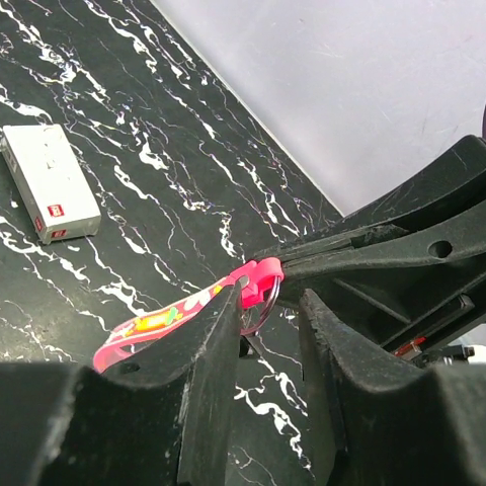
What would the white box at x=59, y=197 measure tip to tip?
0.118m
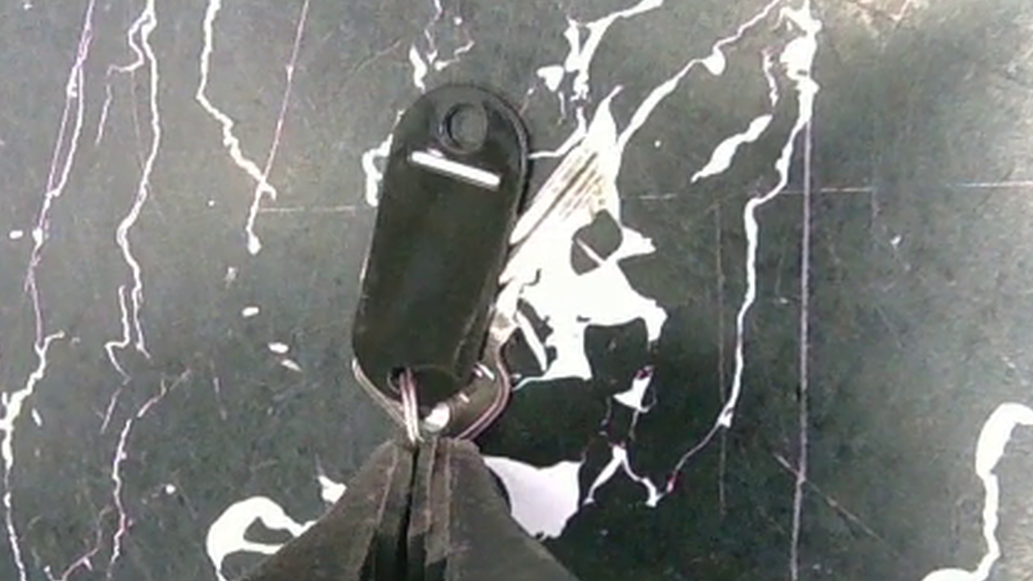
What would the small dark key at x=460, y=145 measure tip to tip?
0.043m
